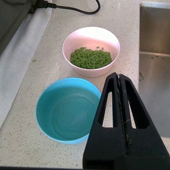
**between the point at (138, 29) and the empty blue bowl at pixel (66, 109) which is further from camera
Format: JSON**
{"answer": "point at (138, 29)"}

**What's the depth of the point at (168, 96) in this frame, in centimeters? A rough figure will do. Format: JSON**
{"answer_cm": 45}

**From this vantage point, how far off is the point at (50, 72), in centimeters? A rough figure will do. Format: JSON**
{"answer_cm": 38}

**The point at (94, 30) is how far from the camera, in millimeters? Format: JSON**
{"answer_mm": 356}

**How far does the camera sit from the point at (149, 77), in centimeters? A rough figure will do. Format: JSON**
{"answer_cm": 49}

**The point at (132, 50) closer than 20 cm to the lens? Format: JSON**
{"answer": false}

